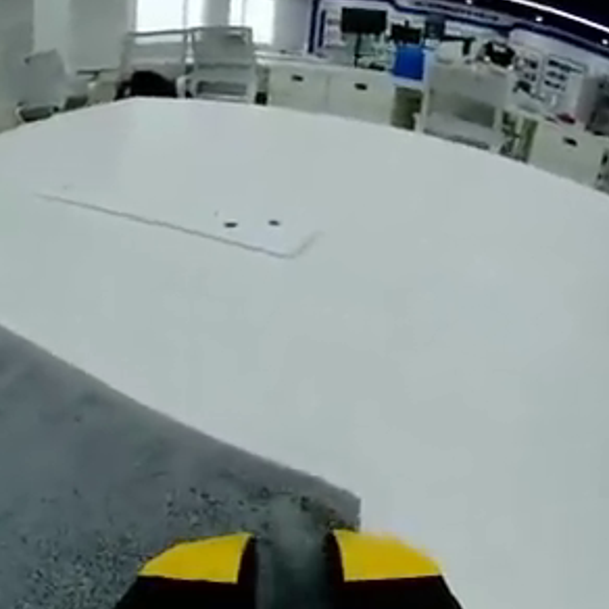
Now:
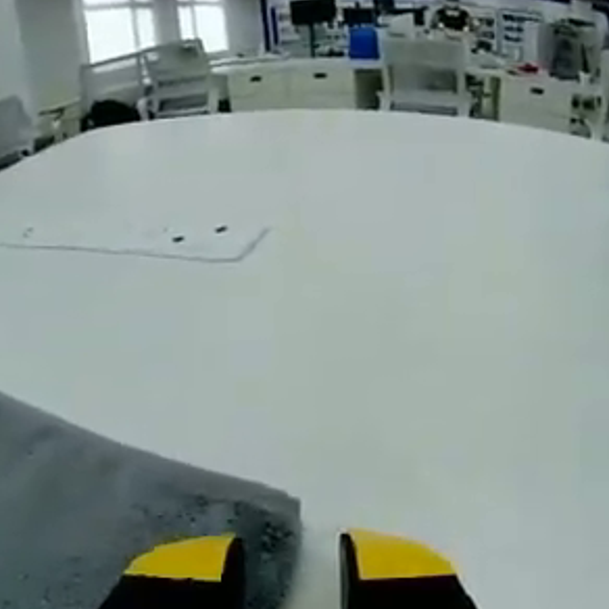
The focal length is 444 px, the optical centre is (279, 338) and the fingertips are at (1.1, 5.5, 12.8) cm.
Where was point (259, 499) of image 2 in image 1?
[326, 497]
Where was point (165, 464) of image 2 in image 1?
[221, 447]
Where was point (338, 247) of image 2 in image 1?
[387, 261]
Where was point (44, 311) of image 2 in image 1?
[87, 271]
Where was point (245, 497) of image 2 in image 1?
[312, 494]
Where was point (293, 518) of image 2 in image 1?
[352, 516]
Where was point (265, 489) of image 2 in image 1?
[330, 487]
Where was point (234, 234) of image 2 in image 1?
[287, 231]
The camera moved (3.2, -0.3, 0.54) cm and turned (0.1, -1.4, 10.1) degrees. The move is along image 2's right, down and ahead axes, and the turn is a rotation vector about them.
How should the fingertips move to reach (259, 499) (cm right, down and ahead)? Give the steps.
Match in image 1: (326, 497)
Lens distortion: small
Corrected for the turn = (326, 497) rotated by (-0.1, 1.4, -10.1) degrees = (364, 487)
Disparity in x = 364 - 259 = 105 px
Pixels from centre = 364 - 279 = 85 px
Depth = (focal length × move right - pixels from centre × move ahead) / disparity = (444 × 3.2 - 85 × 0.54) / 105 = (1420.8 - 45.9) / 105 = 1374.9 / 105 = 13.1 cm
Right of the camera ≈ -0.6 cm
Down from the camera ≈ 5.0 cm
Offset = (right, down, depth) - fingertips = (-0.6, 5.0, 13.1) - (1.1, 5.5, 12.8) = (-1.7, -0.5, 0.3) cm
Between the fingers? yes
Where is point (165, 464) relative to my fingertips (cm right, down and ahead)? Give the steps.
Match in image 1: (221, 447)
Lens distortion: small
Corrected for the turn = (221, 447) rotated by (-0.1, 1.4, -10.1) degrees = (252, 455)
Disparity in x = 252 - 165 = 87 px
Pixels from centre = 252 - 279 = -27 px
Depth = (focal length × move right - pixels from centre × move ahead) / disparity = (444 × 3.2 - (-27) × 0.54) / 87 = (1420.8 - (-14.58)) / 87 = 1435.38 / 87 = 16.5 cm
Right of the camera ≈ -4.4 cm
Down from the camera ≈ 4.9 cm
Offset = (right, down, depth) - fingertips = (-4.4, 4.9, 16.5) - (1.1, 5.5, 12.8) = (-5.5, -0.6, 3.7) cm
Between the fingers? no
